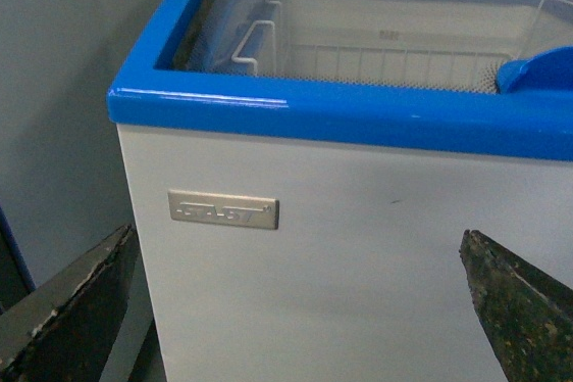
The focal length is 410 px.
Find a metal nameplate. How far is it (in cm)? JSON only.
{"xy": [221, 209], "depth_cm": 26.9}
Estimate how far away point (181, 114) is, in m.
0.234
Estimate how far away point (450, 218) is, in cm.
24.9
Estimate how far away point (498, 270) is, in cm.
8.6
